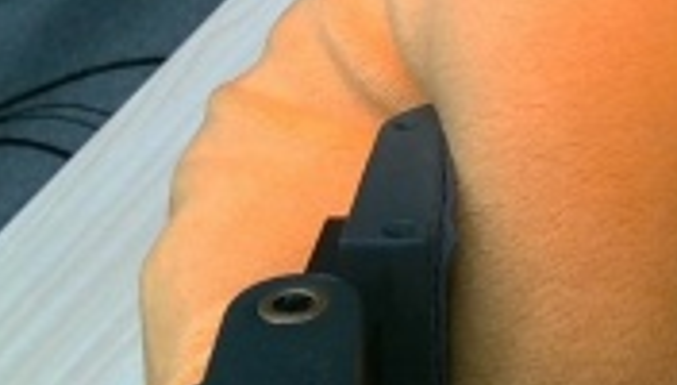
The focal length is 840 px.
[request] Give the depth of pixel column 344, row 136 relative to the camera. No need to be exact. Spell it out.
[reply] thirteen centimetres
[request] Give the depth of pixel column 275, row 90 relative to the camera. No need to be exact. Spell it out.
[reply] fourteen centimetres
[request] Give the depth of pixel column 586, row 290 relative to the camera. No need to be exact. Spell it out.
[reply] eight centimetres
